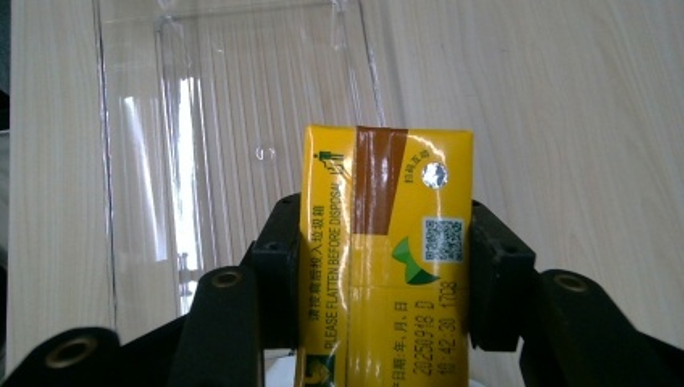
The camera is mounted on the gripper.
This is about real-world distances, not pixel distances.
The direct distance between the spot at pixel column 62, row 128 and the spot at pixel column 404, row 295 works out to 0.304 meters.
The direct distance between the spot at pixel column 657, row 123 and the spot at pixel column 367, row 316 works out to 0.356 meters.
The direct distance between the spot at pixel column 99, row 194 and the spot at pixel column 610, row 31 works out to 0.447 meters.
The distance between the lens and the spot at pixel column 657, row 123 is 0.298 meters.
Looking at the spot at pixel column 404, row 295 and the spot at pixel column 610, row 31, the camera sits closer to the spot at pixel column 404, row 295.
